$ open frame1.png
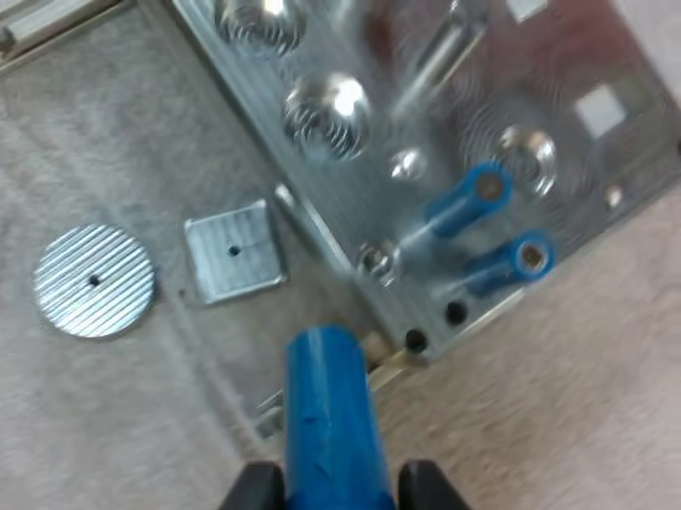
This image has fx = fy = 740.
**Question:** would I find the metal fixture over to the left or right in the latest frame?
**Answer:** left

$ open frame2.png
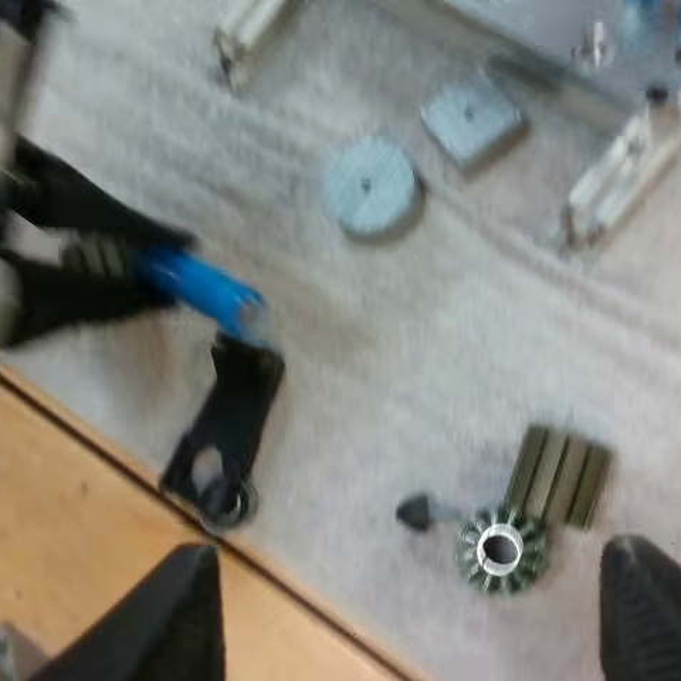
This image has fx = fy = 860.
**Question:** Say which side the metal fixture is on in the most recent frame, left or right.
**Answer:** right

